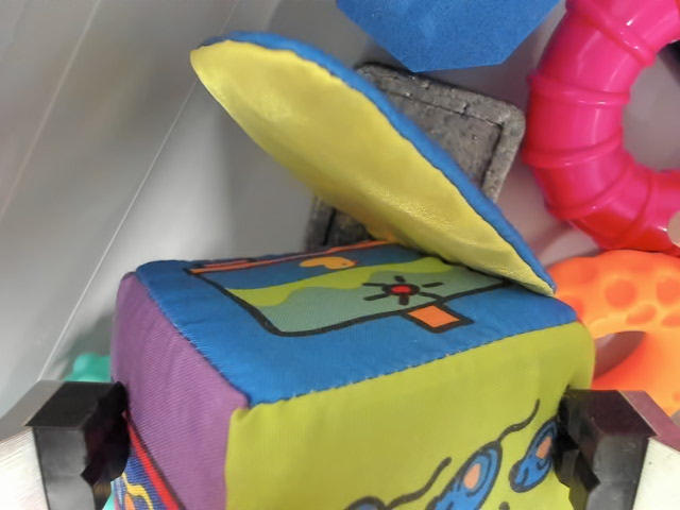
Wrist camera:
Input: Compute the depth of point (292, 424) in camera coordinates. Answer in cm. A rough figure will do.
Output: 7
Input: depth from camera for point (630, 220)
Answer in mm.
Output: 160
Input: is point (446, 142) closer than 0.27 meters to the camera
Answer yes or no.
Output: Yes
